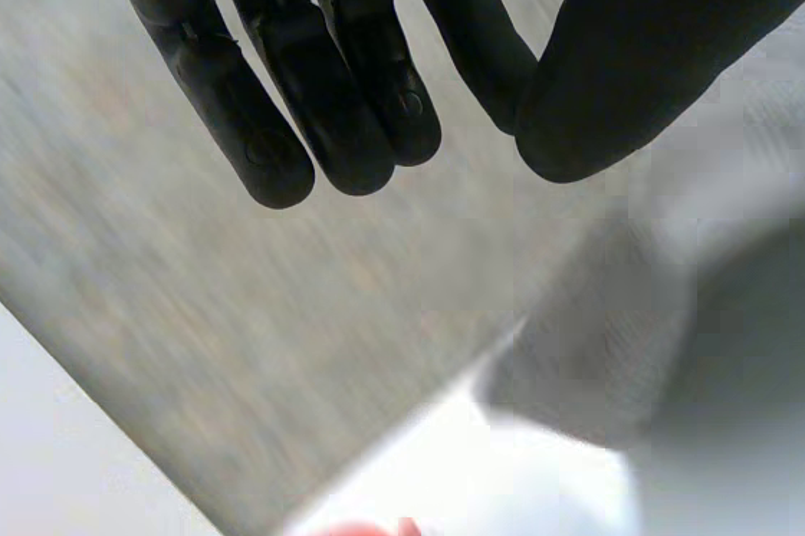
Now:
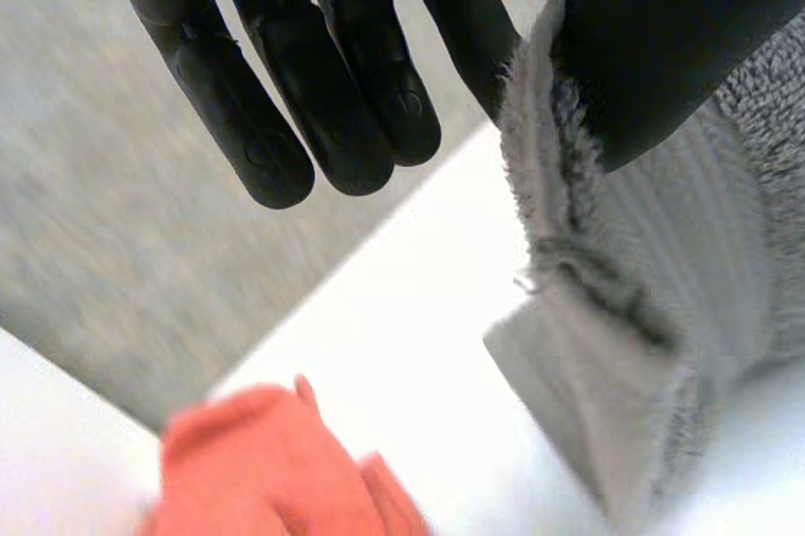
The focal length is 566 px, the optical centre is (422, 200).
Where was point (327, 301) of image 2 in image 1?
[445, 416]
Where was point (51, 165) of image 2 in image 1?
[171, 238]
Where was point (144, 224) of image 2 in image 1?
[256, 308]
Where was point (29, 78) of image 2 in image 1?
[162, 147]
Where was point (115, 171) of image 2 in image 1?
[233, 248]
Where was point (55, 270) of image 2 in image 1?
[161, 350]
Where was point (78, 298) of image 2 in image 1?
[180, 382]
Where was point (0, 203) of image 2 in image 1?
[119, 274]
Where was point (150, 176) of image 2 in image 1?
[267, 255]
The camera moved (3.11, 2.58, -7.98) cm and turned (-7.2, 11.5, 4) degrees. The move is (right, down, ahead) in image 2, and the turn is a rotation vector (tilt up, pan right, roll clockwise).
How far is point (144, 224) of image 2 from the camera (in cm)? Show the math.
Match in image 1: (256, 308)
Lens distortion: small
Without the rotation = (256, 308) rotated by (7.2, -11.5, -4) degrees = (134, 257)
Shift in y = 257 - 224 = 33 px
Pixels from centre = 257 - 200 = 57 px
Depth = (focal length · move down - pixels from centre · move ahead) / shift = (566 · 2.58 - 57 · (-7.98)) / 33 = (1460.28 - (-454.86)) / 33 = 1915.14 / 33 = 58.0 cm
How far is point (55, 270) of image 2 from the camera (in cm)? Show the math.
Match in image 1: (161, 350)
Lens distortion: small
Without the rotation = (161, 350) rotated by (7.2, -11.5, -4) degrees = (28, 313)
Shift in y = 313 - 270 = 43 px
Pixels from centre = 313 - 200 = 113 px
Depth = (focal length · move down - pixels from centre · move ahead) / shift = (566 · 2.58 - 113 · (-7.98)) / 43 = (1460.28 - (-901.74)) / 43 = 2362.02 / 43 = 54.9 cm
